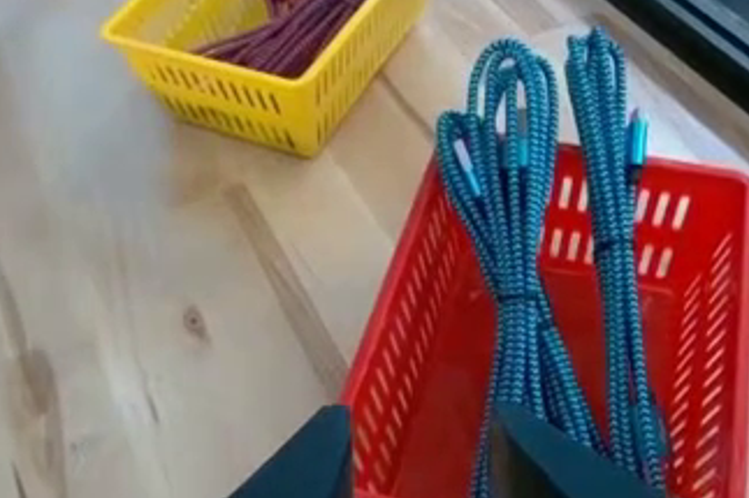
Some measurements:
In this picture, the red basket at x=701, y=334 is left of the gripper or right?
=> Right
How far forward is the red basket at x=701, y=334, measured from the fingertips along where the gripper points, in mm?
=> 143 millimeters
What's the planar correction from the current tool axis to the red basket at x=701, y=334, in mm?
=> Right: 104 millimeters, down: 39 millimeters
